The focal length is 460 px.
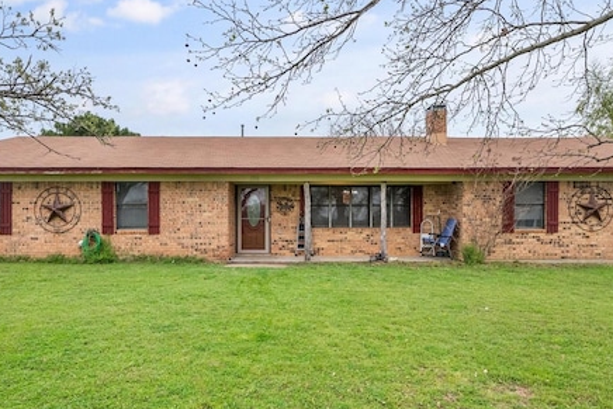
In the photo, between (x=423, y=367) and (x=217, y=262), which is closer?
(x=423, y=367)

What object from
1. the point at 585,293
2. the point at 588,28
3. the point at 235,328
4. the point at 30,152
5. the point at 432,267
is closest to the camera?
the point at 588,28

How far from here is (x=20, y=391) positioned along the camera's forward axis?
3.54 metres

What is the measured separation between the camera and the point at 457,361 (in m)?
4.20

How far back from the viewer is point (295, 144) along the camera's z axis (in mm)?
14413

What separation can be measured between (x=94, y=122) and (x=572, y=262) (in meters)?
10.9

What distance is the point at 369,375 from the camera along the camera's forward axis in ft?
12.7

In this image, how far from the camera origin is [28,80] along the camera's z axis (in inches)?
165

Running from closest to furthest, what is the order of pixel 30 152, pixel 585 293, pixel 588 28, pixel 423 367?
pixel 588 28 < pixel 423 367 < pixel 585 293 < pixel 30 152

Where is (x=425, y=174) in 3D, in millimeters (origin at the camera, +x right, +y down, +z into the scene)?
(2874, -702, 11045)

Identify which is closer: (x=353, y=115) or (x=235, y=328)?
(x=353, y=115)

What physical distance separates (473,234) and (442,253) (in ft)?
3.38

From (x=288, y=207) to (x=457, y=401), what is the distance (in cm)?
935

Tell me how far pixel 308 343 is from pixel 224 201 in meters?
7.05

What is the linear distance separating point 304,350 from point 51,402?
7.09 feet

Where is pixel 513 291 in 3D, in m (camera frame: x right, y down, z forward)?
(3.48, 1.46, 7.57)

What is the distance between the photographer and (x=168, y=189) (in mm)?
11361

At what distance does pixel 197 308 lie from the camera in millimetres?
6262

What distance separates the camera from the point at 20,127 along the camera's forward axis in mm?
4522

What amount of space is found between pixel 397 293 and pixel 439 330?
2.22 m

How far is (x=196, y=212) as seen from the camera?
37.2 ft

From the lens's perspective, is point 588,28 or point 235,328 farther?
point 235,328

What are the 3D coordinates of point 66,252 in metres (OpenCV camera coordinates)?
(-5.85, 1.18, 11.33)
